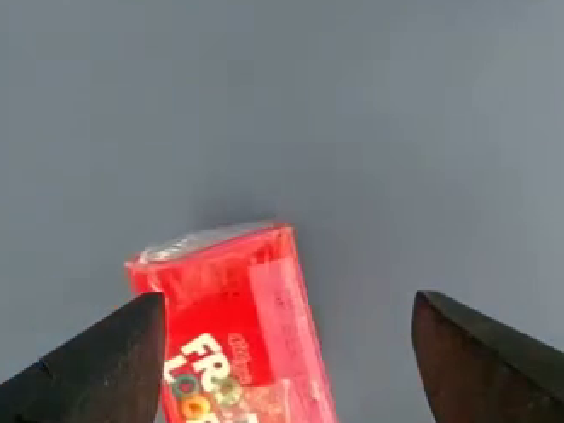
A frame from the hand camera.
Estimate the straight-line distance from the gripper tips to the red cereal box near [247, 399].
(a) 15.2cm
(b) 6.9cm
(c) 4.7cm
(d) 10.3cm
Answer:
c
